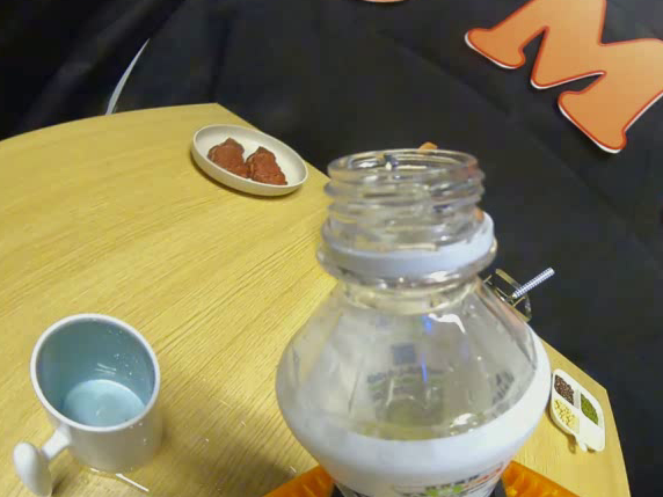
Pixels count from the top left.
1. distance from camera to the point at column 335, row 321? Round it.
3 in.
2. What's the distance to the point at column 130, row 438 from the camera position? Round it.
7 in.
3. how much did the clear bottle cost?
can't tell from the photo
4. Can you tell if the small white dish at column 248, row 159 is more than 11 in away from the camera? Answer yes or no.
Yes.
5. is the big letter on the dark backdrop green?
no, it's orange
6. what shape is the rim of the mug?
round
